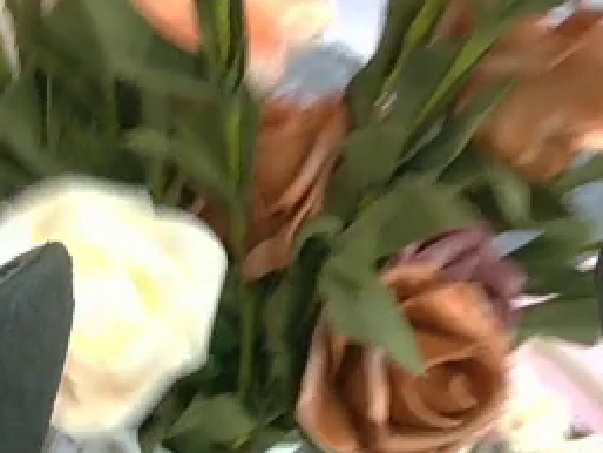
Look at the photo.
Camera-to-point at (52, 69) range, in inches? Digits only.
7.6
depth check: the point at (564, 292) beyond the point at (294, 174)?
yep
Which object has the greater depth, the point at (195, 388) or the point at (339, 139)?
point at (195, 388)
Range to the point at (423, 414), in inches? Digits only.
7.8
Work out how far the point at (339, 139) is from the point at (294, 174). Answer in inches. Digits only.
0.5
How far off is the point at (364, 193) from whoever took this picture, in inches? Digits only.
8.0
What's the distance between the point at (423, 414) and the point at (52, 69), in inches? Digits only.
4.2
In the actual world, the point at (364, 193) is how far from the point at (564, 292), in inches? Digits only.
3.0
